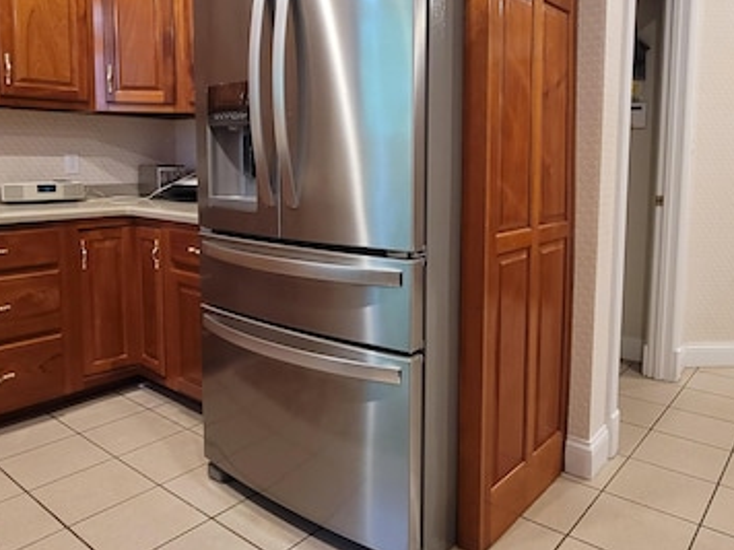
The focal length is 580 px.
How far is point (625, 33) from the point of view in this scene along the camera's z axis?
79.0 inches

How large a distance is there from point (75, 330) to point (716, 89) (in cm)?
348

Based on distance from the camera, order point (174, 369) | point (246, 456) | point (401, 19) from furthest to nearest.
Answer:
point (174, 369) → point (246, 456) → point (401, 19)

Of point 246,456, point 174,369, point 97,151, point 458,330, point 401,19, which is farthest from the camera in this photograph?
point 97,151

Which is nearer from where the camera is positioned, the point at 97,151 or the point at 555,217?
the point at 555,217

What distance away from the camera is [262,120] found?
5.46ft

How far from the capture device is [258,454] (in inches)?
77.7

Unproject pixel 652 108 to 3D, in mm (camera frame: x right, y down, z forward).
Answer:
(1553, -913, 2991)

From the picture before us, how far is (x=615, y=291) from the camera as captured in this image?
2.23 m

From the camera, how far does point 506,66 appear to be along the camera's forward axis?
62.9 inches

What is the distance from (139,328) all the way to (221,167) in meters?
1.29

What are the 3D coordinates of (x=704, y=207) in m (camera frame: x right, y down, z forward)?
(1.88, -0.39, 3.10)

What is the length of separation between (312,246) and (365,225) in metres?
0.21

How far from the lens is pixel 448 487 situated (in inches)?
69.1

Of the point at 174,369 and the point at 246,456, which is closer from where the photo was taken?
the point at 246,456

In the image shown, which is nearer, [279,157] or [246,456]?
[279,157]

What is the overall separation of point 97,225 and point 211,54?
49.2 inches

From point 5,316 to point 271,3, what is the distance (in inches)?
71.8

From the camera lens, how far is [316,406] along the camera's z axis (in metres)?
1.75

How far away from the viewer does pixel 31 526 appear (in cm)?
198

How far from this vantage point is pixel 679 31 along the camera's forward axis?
273 cm

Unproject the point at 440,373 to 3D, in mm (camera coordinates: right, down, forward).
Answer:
(210, 269, 1646)

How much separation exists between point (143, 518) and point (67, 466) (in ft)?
1.75
